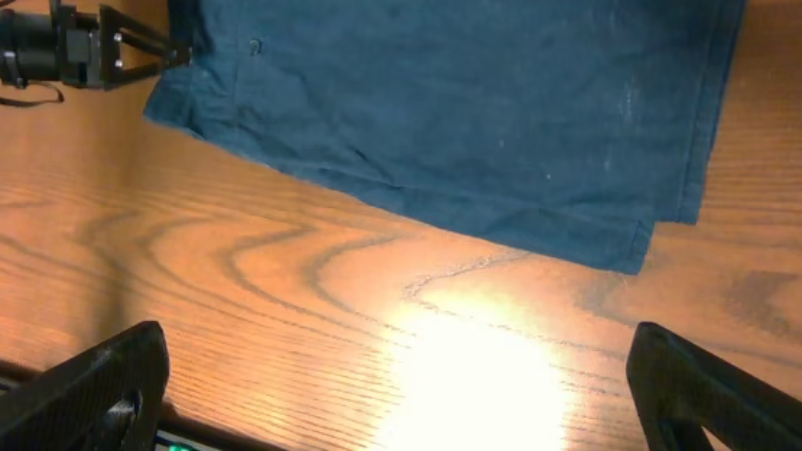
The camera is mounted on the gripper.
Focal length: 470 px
Tell me the sideways distance I'd have to cover to line up with the cloth at pixel [473, 74]. (Unit: mm)

60 millimetres to the right

Along the line the hand is pointing, how far ahead of the fingertips does the cloth at pixel [473, 74] lie? (Unit: mm)

roughly 312 millimetres

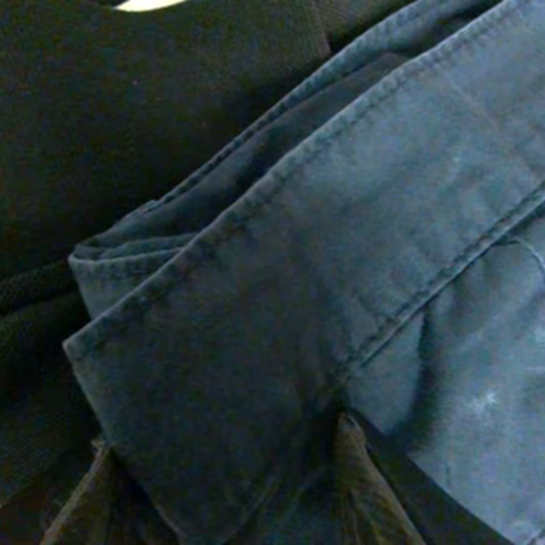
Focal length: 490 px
Tell me the sideways distance I'd have to cover to line up with the cloth at pixel [433, 270]. (Unit: mm)

41 millimetres to the right

Along the line the hand is pointing, how far ahead of the fingertips does the cloth at pixel [433, 270] lie? (Unit: mm)

roughly 19 millimetres

